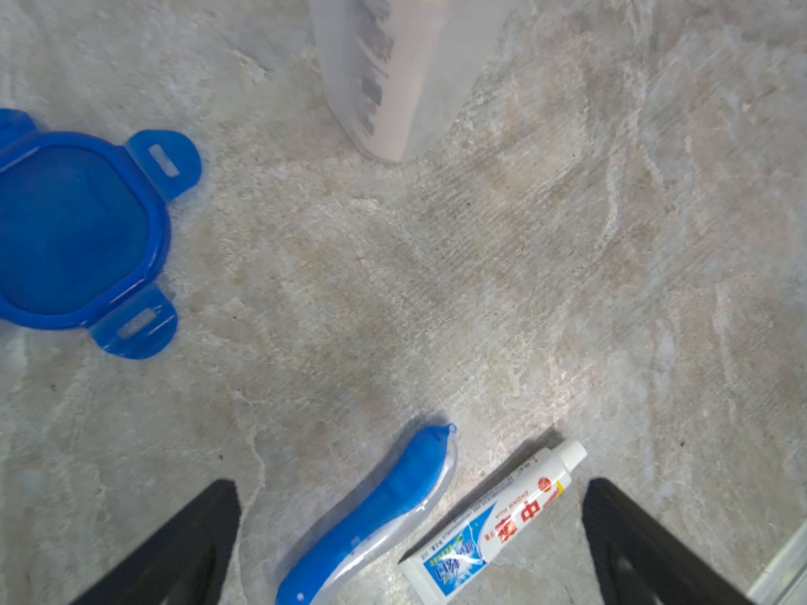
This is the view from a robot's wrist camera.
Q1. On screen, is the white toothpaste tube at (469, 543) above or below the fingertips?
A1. Below.

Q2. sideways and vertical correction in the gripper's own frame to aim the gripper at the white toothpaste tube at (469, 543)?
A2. Right 2.7 cm; down 9.2 cm.

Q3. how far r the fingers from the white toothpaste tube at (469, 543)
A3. 10.4 cm.

